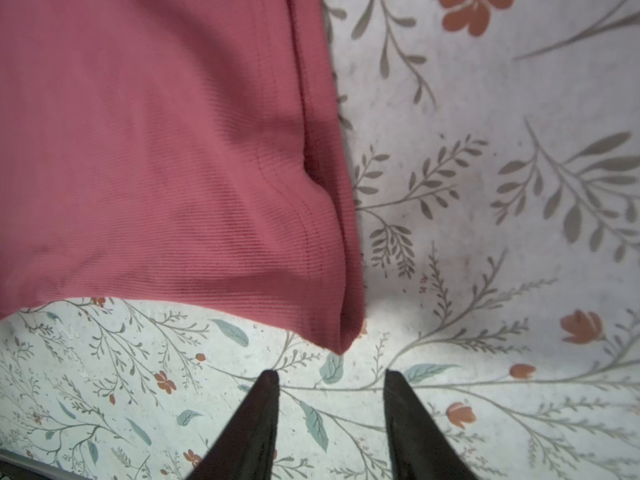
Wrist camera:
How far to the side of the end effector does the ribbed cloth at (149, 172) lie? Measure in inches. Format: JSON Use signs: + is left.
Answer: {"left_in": 3.4}
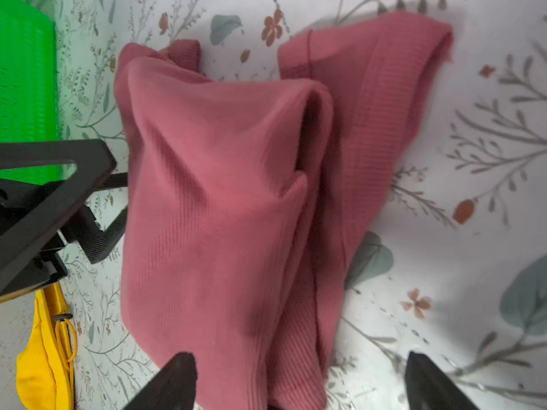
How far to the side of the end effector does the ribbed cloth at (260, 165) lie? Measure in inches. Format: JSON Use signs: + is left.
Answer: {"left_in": 0.5}
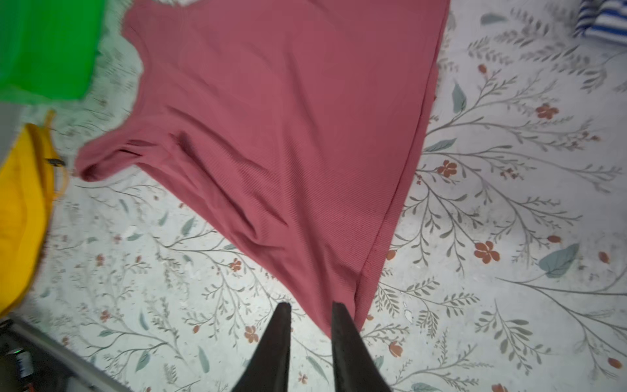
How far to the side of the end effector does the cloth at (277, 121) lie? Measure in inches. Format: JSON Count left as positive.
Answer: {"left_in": 1.5}
